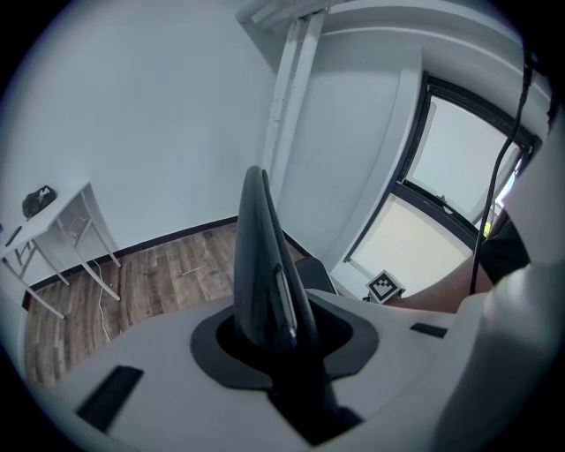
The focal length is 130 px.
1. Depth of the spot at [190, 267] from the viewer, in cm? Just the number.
96.4
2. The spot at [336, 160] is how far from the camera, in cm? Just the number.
81.8
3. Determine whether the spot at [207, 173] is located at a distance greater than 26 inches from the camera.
Yes
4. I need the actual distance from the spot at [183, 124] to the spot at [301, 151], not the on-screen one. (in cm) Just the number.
95.1
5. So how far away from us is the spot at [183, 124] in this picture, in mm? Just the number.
705
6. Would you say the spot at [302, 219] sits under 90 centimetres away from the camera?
No
